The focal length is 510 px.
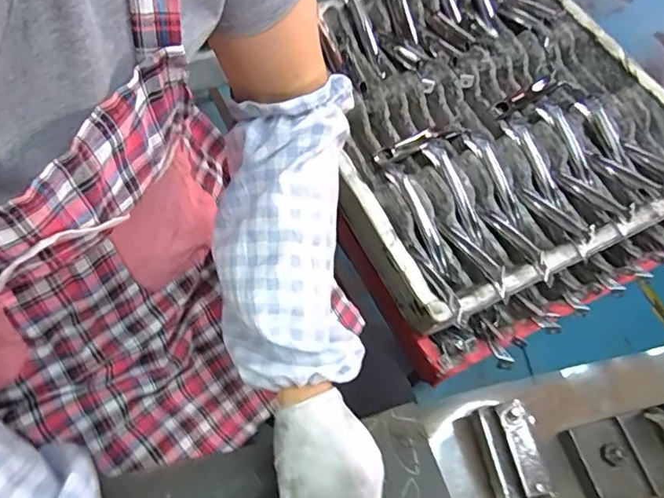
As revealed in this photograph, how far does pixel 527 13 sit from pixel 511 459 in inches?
31.15

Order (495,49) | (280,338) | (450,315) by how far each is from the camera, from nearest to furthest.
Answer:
(280,338), (450,315), (495,49)

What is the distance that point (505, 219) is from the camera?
0.742 metres

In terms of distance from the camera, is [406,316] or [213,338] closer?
[213,338]

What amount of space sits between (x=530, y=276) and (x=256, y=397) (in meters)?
0.381

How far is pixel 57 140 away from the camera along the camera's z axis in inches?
9.99

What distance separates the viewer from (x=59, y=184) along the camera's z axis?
0.248 m

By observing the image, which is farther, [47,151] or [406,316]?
[406,316]

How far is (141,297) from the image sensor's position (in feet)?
1.502

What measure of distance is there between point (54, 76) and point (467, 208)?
59.0 centimetres

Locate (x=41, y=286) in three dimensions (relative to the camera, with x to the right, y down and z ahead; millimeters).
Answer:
(-225, 29, 380)

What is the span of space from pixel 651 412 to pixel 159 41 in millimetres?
453

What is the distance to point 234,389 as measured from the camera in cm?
53.2

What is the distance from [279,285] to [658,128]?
2.463ft

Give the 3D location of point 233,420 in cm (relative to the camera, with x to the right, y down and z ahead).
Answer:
(-10.0, 17.3, 51.6)

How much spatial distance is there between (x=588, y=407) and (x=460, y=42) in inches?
23.68

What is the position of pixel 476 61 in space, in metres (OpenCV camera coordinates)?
(0.227, -0.299, 0.834)

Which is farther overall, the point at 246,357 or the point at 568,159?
the point at 568,159

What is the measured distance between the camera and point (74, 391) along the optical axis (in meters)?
0.440

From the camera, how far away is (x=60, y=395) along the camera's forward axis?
1.426 ft

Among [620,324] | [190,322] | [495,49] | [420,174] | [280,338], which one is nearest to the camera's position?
[280,338]

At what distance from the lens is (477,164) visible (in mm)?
748

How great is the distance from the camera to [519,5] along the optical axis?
93.6cm
